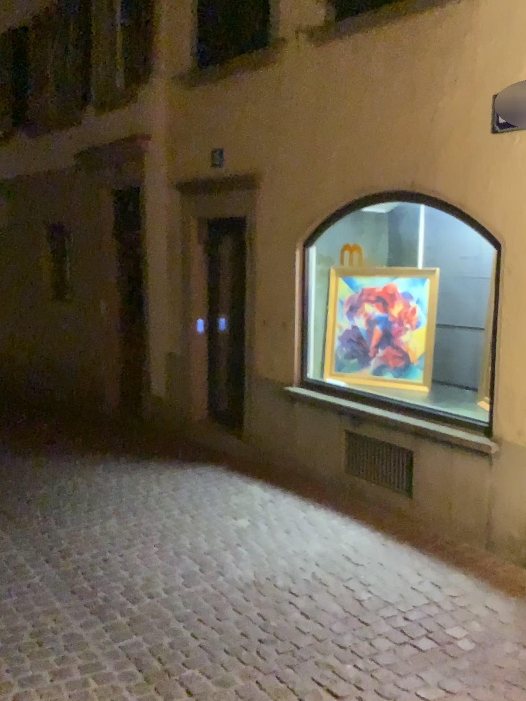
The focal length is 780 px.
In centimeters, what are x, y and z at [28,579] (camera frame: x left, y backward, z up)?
(126, -426, -123)

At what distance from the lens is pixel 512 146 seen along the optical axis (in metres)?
4.21

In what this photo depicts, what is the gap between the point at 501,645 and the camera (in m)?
3.47

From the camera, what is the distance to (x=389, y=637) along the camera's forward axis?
3.55 m

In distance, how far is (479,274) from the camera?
15.7 ft

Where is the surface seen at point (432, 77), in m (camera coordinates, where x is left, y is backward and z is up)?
(-1.03, -4.68, 1.66)

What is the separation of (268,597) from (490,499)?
1432mm

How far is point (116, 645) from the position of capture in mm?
3554

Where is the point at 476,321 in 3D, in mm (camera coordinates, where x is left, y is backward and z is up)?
(-1325, -4818, 181)

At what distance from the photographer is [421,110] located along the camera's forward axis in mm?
4771

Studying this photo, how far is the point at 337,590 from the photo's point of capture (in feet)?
13.3

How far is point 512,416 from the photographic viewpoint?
4.35 m

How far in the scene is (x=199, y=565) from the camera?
4.41 metres
